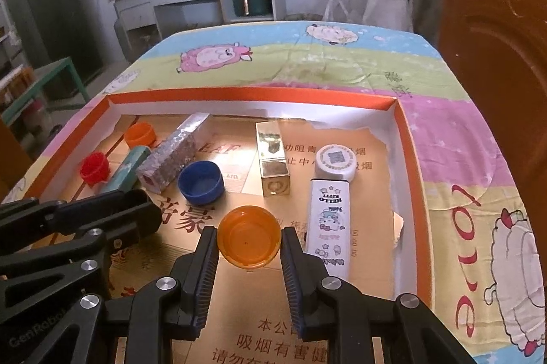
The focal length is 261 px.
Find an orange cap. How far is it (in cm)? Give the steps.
Location: (250, 243)
Opposite edges: (217, 238), (281, 238)
Size in the image = 281 - 217 = 64 px
Real size ~ 2.9 cm
Distance from the camera = focal length * real size / size in the image = 261 * 2.9 / 64 = 11.8 cm
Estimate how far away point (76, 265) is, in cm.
7.5
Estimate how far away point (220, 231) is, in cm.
11.8
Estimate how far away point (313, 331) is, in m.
0.07
